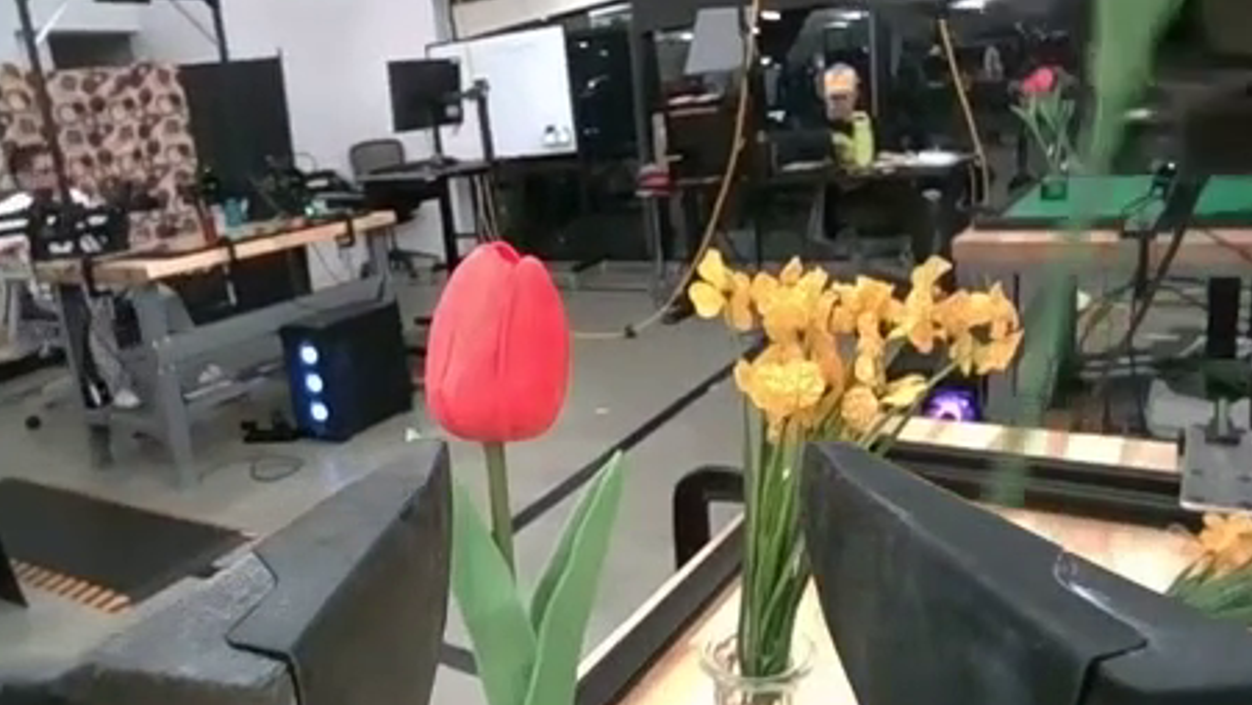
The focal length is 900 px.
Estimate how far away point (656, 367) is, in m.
4.071
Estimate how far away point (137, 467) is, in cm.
356.7
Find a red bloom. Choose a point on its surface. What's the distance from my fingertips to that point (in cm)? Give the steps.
Where the fingertips would meet: at (628, 485), depth ~ 11.0 cm
Red bloom: at (501, 342), depth ~ 20.6 cm
Forward = object depth - fingertip depth = 20.6 - 11.0 = 9.6 cm
Right of the fingertips ~ -2.0 cm
Down from the fingertips ~ -1.6 cm
Straight-line distance = sqrt(forward**2 + right**2 + down**2) = sqrt(9.6**2 + (-2.0)**2 + (-1.6)**2) = 9.9 cm
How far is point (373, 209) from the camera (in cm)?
378.2
